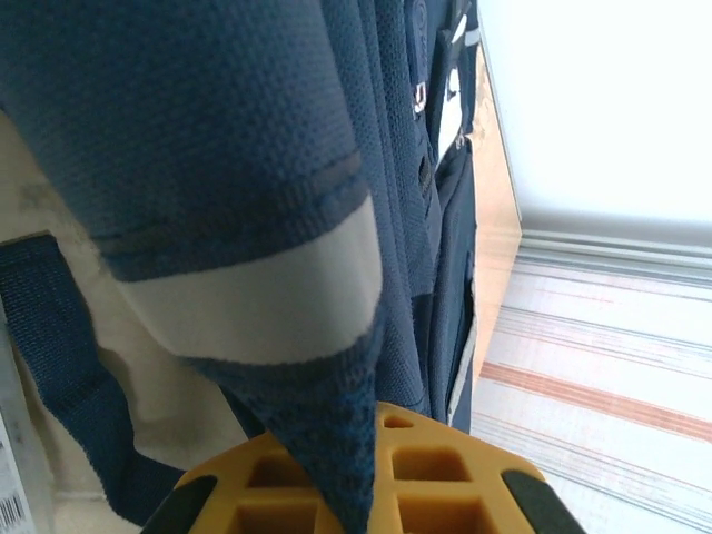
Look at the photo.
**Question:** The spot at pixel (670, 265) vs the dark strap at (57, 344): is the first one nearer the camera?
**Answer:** No

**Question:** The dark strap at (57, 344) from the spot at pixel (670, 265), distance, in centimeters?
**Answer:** Best guess: 79.8 centimeters.

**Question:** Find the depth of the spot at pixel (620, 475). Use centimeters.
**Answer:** 56.9 centimeters or so.

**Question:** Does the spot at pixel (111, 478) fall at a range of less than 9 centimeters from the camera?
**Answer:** No

